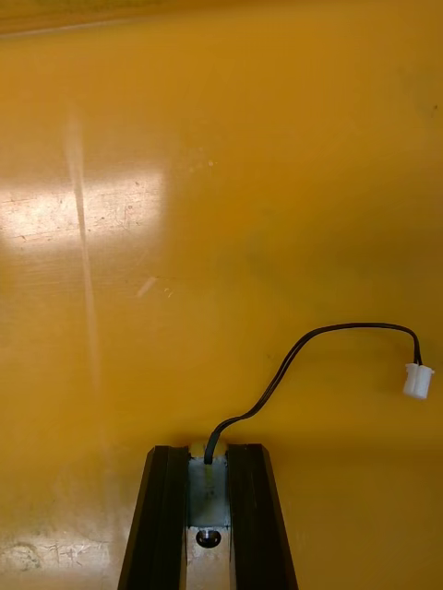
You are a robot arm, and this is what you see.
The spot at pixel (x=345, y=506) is 0.0 cm above the table.
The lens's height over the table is 10.0 cm.
